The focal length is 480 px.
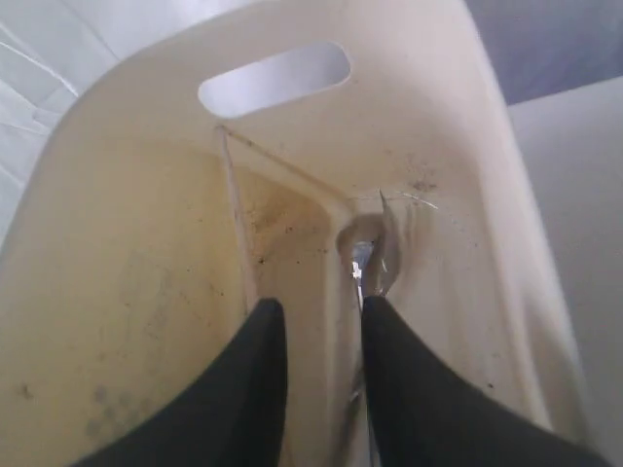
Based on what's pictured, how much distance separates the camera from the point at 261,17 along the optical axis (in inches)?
7.79

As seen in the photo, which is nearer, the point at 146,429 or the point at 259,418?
the point at 146,429

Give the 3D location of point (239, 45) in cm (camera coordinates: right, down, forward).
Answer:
(-3.0, -7.2, 20.9)

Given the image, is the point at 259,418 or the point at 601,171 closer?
the point at 259,418

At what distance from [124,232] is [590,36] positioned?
1.063 feet

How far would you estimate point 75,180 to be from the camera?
206 mm

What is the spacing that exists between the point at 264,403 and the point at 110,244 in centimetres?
14.9

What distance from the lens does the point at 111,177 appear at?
22.1 centimetres

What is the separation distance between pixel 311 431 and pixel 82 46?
313 mm

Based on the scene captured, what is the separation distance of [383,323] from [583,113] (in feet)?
0.853

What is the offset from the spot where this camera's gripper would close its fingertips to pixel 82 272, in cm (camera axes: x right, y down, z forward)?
(-9.8, -0.6, 8.8)

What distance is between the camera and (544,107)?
0.310 m

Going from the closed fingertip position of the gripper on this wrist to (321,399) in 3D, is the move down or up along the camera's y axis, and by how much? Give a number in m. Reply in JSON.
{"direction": "down", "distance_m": 0.063}

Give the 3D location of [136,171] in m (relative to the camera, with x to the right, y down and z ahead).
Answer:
(-0.083, -0.019, 0.232)

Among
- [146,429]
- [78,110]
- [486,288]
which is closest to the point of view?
[146,429]

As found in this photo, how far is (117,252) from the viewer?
224 millimetres

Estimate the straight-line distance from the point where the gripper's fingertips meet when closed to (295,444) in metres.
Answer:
0.143

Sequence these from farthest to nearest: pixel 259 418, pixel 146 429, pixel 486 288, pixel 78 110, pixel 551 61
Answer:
pixel 551 61 > pixel 486 288 > pixel 78 110 > pixel 259 418 > pixel 146 429

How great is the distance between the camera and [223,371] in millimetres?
88

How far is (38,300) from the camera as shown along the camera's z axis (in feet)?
0.625

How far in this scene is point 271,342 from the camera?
0.106m

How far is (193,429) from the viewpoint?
0.069 meters

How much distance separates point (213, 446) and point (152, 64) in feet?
0.601

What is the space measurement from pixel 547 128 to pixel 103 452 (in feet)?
1.007

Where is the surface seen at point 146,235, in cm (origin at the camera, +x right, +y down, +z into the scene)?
(-8.1, 1.2, 23.8)

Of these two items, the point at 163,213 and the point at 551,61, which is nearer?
the point at 163,213

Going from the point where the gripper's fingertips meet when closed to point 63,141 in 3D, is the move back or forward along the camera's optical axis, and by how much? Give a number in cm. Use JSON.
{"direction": "forward", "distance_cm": 7.9}
